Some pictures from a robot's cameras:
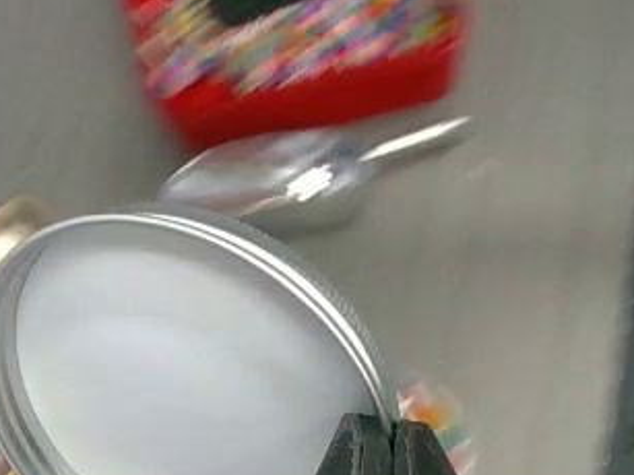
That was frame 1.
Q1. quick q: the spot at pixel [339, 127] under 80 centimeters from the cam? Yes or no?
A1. yes

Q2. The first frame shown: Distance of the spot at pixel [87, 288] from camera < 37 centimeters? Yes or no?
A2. yes

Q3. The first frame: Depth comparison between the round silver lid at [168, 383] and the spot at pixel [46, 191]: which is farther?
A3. the spot at pixel [46, 191]

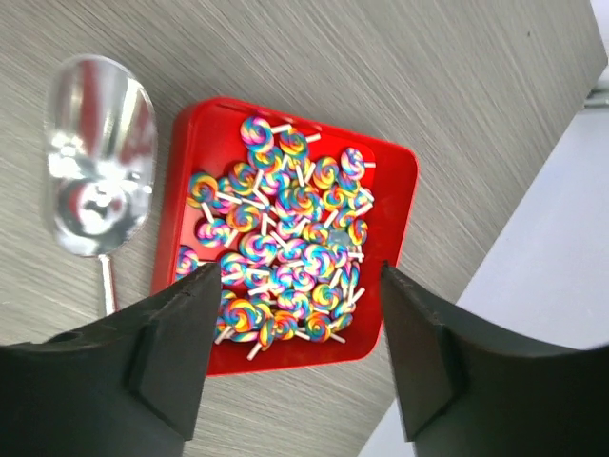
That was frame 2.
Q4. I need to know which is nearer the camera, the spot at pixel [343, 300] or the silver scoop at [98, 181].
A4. the silver scoop at [98, 181]

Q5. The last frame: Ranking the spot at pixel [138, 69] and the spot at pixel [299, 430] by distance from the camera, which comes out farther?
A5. the spot at pixel [299, 430]

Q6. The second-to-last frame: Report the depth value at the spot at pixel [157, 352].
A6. about 16.3 centimeters

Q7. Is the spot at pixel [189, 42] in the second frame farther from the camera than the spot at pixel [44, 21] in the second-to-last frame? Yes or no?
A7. no

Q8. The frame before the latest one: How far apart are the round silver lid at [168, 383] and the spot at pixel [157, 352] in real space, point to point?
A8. about 0.7 centimeters

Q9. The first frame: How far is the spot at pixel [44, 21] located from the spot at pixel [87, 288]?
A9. about 44.5 centimeters

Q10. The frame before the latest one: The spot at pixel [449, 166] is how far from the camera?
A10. about 50.3 centimeters

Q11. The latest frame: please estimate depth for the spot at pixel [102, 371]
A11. about 6.3 centimeters

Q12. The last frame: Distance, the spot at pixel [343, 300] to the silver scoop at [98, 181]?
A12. about 22.0 centimeters

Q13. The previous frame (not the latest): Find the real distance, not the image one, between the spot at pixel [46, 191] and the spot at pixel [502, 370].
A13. about 29.6 centimeters

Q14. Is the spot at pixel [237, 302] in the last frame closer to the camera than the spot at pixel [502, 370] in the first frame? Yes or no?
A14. yes

